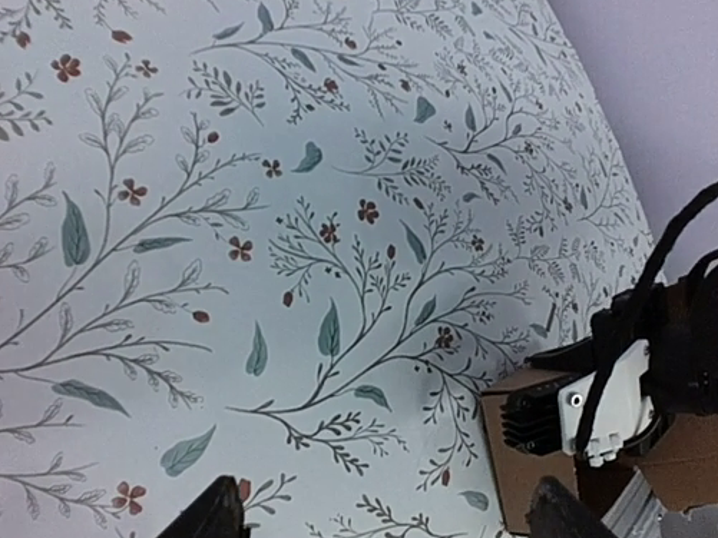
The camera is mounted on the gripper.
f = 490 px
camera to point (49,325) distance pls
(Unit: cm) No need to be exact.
18 centimeters
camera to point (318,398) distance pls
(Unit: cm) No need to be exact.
25 centimeters
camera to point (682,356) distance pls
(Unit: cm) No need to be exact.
23 centimeters
